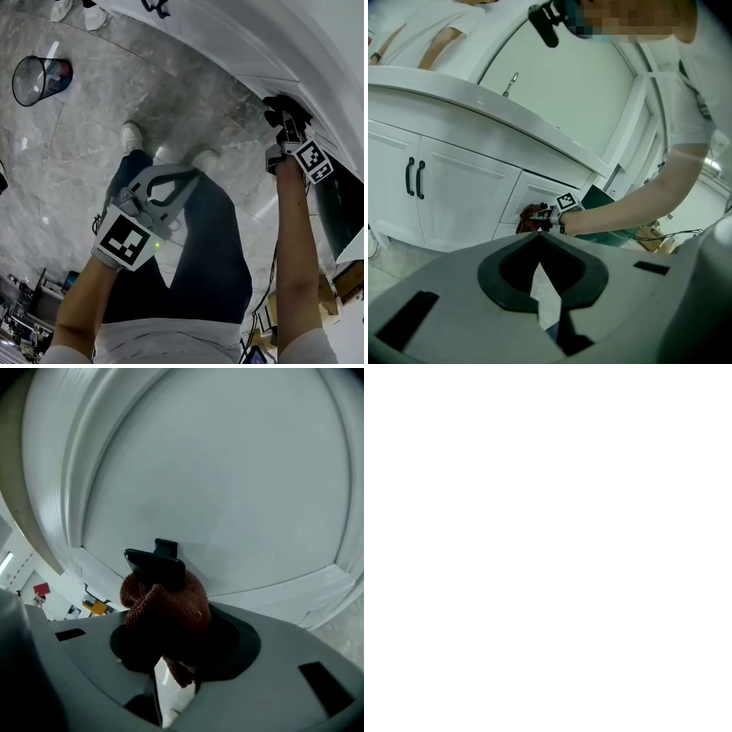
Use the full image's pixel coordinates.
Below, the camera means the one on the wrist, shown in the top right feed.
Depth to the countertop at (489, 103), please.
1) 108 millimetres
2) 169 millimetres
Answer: 2
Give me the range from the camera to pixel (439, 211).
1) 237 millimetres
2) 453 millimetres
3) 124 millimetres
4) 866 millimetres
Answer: 1
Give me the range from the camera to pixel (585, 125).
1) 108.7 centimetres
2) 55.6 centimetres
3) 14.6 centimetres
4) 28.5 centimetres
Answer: 1
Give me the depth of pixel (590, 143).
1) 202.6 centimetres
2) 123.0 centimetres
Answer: 2
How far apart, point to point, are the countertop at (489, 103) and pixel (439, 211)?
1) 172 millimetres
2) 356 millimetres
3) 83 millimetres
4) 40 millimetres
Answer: 2
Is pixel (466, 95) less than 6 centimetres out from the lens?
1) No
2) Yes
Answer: 1
